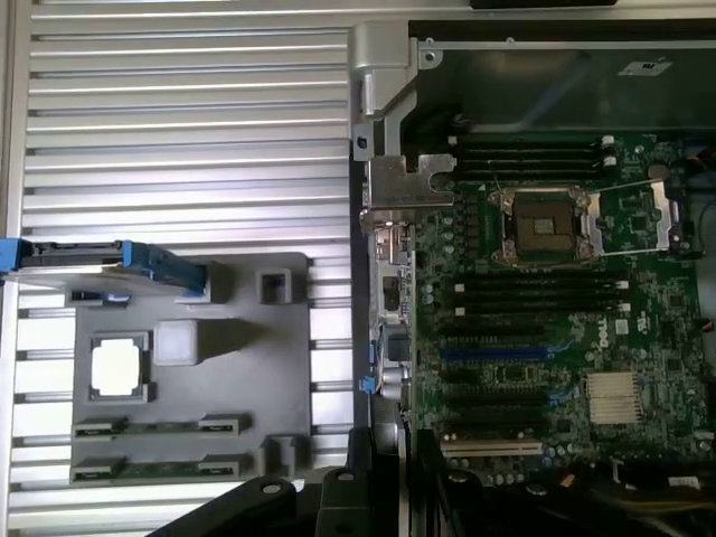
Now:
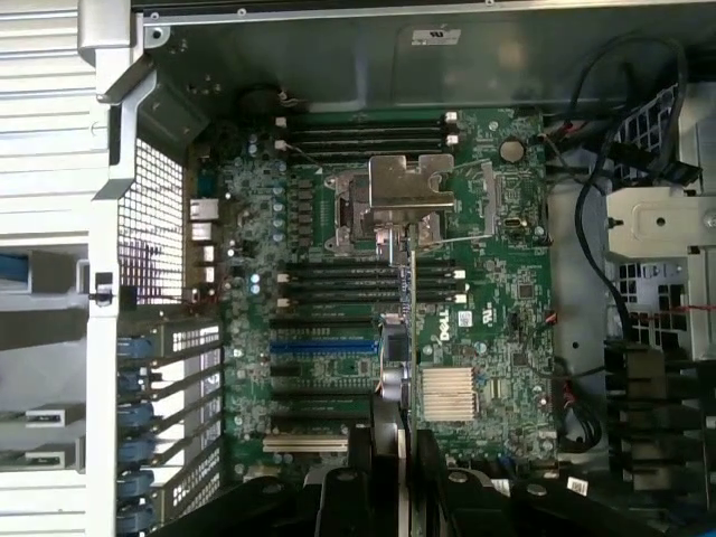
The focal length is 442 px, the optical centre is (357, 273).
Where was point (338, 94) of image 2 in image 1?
[508, 117]
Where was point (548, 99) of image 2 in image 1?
[689, 125]
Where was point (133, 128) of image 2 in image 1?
[397, 140]
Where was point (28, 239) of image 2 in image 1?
[183, 250]
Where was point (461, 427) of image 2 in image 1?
[623, 430]
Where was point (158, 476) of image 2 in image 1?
hidden
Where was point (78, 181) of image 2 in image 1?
[235, 193]
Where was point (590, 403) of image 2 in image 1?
out of view
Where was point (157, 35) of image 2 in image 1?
[429, 58]
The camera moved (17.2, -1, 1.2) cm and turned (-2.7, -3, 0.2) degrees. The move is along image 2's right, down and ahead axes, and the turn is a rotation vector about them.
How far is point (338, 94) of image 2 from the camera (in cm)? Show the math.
In image 1: (508, 117)
Lens distortion: small
Without the rotation = (508, 117) rotated by (2.7, 3, -0.2) degrees = (537, 89)
Parallax in x = 537 - 338 = 199 px
Pixels from centre = 537 - 357 = 180 px
Depth = (focal length * move right - pixels from centre * move ahead) / parallax = (442 * 17.2 - 180 * 1.2) / 199 = (7602.4 - 216) / 199 = 7386.4 / 199 = 37.1 cm
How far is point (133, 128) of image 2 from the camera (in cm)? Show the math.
In image 1: (397, 140)
Lens distortion: small
Without the rotation = (397, 140) rotated by (2.7, 3, -0.2) degrees = (421, 116)
Parallax in x = 421 - 133 = 288 px
Pixels from centre = 421 - 357 = 64 px
Depth = (focal length * move right - pixels from centre * move ahead) / parallax = (442 * 17.2 - 64 * 1.2) / 288 = (7602.4 - 76.8) / 288 = 7525.6 / 288 = 26.1 cm
